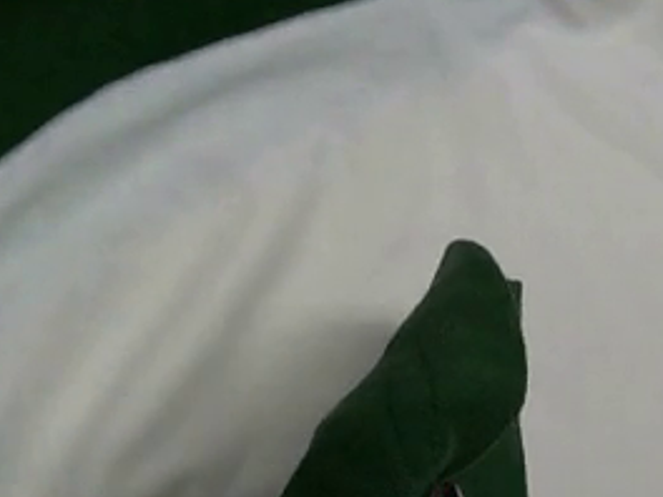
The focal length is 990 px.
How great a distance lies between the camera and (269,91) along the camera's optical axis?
0.34 m

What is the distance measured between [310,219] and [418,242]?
0.04 m

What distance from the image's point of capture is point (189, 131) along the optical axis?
1.089 ft

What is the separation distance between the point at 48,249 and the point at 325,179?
0.09 meters

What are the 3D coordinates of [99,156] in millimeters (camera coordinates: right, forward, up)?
(-71, 325, 27)

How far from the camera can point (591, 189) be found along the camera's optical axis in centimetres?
35.8

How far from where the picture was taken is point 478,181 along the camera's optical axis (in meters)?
0.35

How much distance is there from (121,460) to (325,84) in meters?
0.14

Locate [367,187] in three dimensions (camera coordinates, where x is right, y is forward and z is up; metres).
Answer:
(0.013, 0.340, 0.020)

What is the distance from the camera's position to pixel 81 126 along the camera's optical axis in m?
0.33

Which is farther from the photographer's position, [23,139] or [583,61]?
[583,61]

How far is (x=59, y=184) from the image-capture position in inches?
12.62

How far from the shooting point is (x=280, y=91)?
341 mm

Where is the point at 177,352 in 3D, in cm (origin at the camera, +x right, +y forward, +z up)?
(-4.8, 31.7, -3.3)

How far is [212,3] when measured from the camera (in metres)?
0.34

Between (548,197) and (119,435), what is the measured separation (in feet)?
0.55

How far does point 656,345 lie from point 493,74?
0.11m

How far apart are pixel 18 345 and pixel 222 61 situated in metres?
0.11

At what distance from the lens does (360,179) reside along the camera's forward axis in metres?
0.34
